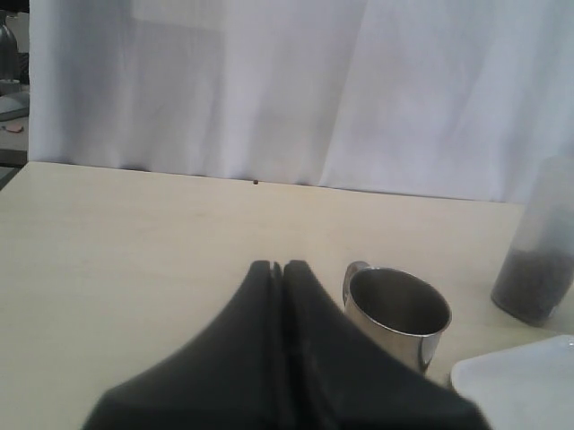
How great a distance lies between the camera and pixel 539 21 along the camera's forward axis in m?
0.644

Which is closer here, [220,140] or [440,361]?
[440,361]

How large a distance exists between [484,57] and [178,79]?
17.67 inches

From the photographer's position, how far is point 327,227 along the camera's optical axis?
609 mm

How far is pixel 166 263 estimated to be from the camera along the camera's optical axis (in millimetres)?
482

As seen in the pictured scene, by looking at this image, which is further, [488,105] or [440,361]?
[488,105]

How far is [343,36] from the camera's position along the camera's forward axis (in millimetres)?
619

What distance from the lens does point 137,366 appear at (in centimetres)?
35.5

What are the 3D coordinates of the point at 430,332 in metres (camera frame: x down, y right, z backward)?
(0.107, 0.113, -0.346)

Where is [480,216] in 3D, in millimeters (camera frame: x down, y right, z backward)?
(34, 317, -721)

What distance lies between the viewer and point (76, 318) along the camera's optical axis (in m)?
0.393

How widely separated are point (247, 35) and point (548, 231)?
433 millimetres

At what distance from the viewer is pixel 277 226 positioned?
0.593 m

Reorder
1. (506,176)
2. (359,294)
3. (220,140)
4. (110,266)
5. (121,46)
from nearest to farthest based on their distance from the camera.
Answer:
(359,294) → (110,266) → (121,46) → (220,140) → (506,176)

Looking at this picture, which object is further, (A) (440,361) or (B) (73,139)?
(B) (73,139)

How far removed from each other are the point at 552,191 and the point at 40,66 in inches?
24.70

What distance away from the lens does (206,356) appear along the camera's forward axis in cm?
7.0

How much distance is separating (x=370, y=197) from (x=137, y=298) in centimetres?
42.3

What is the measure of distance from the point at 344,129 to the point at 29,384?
516 millimetres

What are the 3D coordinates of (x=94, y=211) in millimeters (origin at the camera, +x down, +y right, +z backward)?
(21, -239, -557)

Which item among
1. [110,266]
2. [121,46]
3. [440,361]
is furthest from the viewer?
[121,46]

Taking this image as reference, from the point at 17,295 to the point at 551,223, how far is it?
1.671 feet

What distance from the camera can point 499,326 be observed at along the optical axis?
1.539ft
